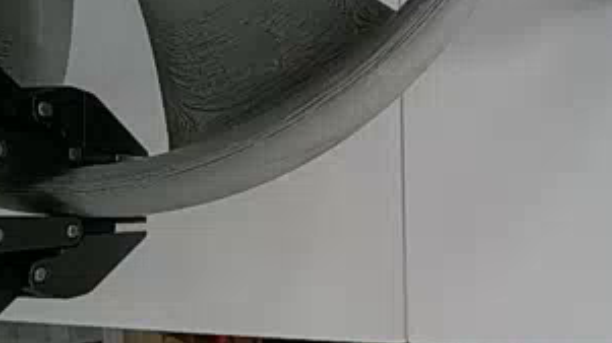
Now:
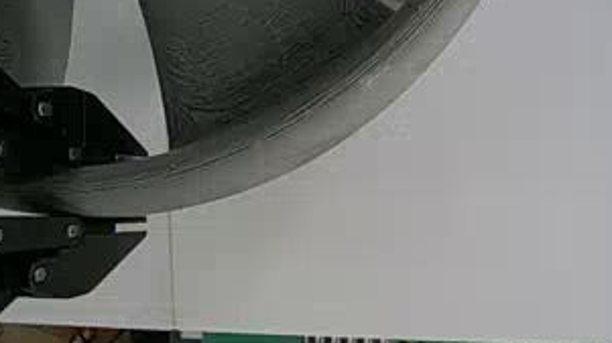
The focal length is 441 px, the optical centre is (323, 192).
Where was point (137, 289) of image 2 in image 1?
[364, 295]
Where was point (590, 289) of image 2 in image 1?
out of view
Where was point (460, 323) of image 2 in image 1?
out of view
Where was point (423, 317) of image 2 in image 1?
out of view
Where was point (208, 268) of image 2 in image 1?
[448, 271]
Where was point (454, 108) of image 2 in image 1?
out of view
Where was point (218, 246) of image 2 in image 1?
[460, 245]
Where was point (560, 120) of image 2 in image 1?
out of view
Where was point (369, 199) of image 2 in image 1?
out of view
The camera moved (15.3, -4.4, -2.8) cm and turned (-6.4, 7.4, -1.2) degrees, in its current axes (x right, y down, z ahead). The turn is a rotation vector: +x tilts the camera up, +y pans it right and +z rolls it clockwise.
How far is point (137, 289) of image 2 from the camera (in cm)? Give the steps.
Same point in image 1: (364, 295)
Lens distortion: small
Corrected for the turn = (364, 295) rotated by (6.4, -7.4, 1.2) degrees = (305, 244)
Disparity in x = 305 - 137 = 168 px
Pixels from centre = 305 - 323 = -18 px
Depth = (focal length · move right - pixels from centre · move ahead) / disparity = (441 · 15.3 - (-18) · (-2.8)) / 168 = (6747.3 - 50.4) / 168 = 6696.9 / 168 = 39.9 cm
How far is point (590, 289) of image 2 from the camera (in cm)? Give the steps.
Same point in image 1: out of view, so can't triangulate
Depth by eye ≈ 36.3 cm
